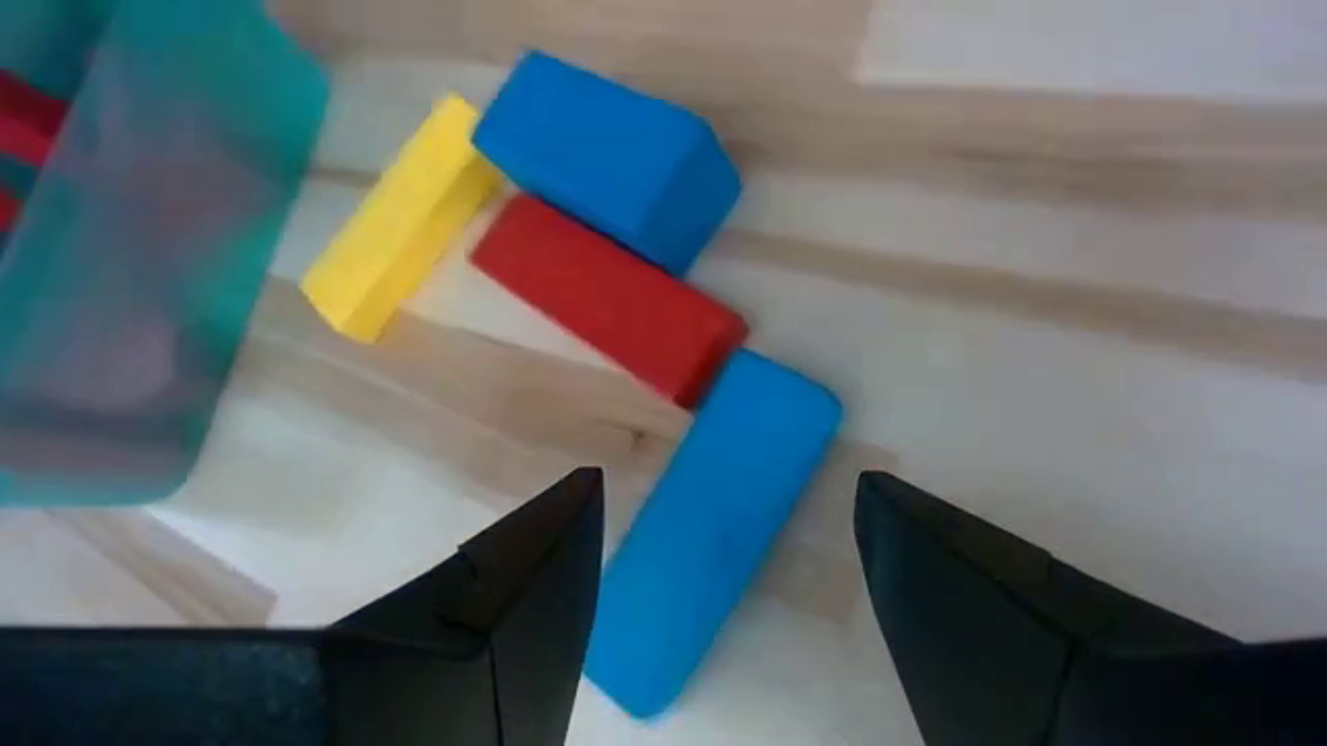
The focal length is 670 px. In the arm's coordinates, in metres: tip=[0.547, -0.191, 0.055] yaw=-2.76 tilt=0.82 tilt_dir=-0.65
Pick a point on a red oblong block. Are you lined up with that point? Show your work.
Red oblong block: pixel (606, 299)
Where the gripper would land, going straight down: (788, 516)
Gap right in the image ≈ -0.038 m
Gap up in the image ≈ 0.052 m
Image right, in the arm's axes = (cos(yaw), sin(yaw)) = (cos(-2.76), sin(-2.76)) = (-0.928, -0.372)
Image up, in the arm's axes = (-sin(yaw), cos(yaw)) = (0.372, -0.928)
Move = gap right · image right + gap up · image up = -0.038 · (-0.928, -0.372) + 0.052 · (0.372, -0.928) = (0.055, -0.034) m
Goal = tip + move = (0.547, -0.191) + (0.055, -0.034) = (0.602, -0.225) m
Length of the move = √(0.055² + (-0.034)²) = 0.065 m
Lined up (within 0.02 m)? 0.065 ≥ 0.02, so no
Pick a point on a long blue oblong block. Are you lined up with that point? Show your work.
Long blue oblong block: pixel (714, 523)
Where the gripper would land, going straight down: (788, 516)
Gap right in the image ≈ -0.013 m
Gap up in the image ≈ -0.001 m
Image right, in the arm's axes = (cos(yaw), sin(yaw)) = (cos(-2.76), sin(-2.76)) = (-0.928, -0.372)
Image up, in the arm's axes = (-sin(yaw), cos(yaw)) = (0.372, -0.928)
Move = gap right · image right + gap up · image up = -0.013 · (-0.928, -0.372) + (-0.001) · (0.372, -0.928) = (0.012, 0.006) m
Goal = tip + move = (0.547, -0.191) + (0.012, 0.006) = (0.559, -0.185) m
Length of the move = √(0.012² + 0.006²) = 0.013 m
Lined up (within 0.02 m)? 0.013 < 0.02, so yes
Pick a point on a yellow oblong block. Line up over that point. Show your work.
Yellow oblong block: pixel (397, 216)
Where the gripper would land, going straight down: (788, 516)
Gap right in the image ≈ -0.107 m
Gap up in the image ≈ 0.090 m
Image right, in the arm's axes = (cos(yaw), sin(yaw)) = (cos(-2.76), sin(-2.76)) = (-0.928, -0.372)
Image up, in the arm's axes = (-sin(yaw), cos(yaw)) = (0.372, -0.928)
Move = gap right · image right + gap up · image up = -0.107 · (-0.928, -0.372) + 0.090 · (0.372, -0.928) = (0.133, -0.044) m
Goal = tip + move = (0.547, -0.191) + (0.133, -0.044) = (0.680, -0.235) m
Length of the move = √(0.133² + (-0.044)²) = 0.140 m
Lined up to begin with (within 0.02 m)? 0.140 ≥ 0.02, so no
